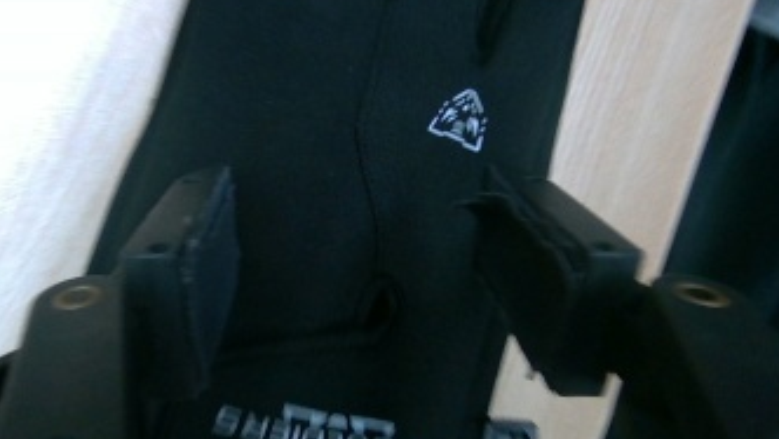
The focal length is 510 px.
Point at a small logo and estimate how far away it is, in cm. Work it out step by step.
Pixel: (461, 123)
Opposite edges: (441, 106), (484, 126)
Size in the image = sqrt((484 - 441)^2 + (126 - 106)^2) = 47 px
True size ≈ 1.2 cm
Distance from the camera = focal length * true size / size in the image = 510 * 1.2 / 47 = 13.0 cm
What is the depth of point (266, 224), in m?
0.108
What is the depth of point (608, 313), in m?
0.077
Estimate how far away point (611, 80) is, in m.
0.160
